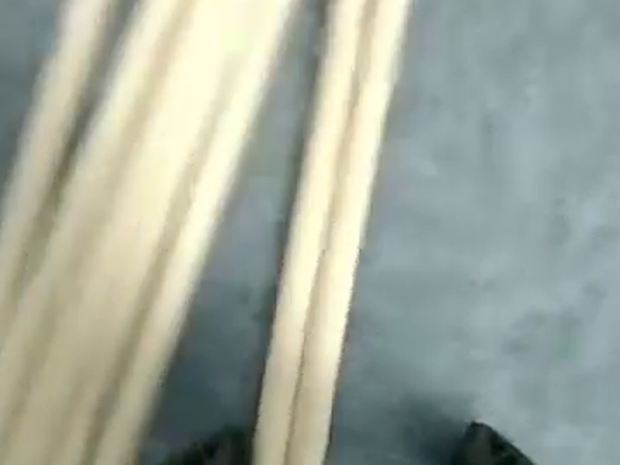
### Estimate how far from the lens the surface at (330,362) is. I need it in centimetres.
12.0

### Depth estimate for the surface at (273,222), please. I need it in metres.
0.126

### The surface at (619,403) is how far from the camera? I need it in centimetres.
12.1

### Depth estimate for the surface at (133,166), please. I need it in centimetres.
12.6

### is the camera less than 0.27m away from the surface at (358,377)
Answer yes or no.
Yes.

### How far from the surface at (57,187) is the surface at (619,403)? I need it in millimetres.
96

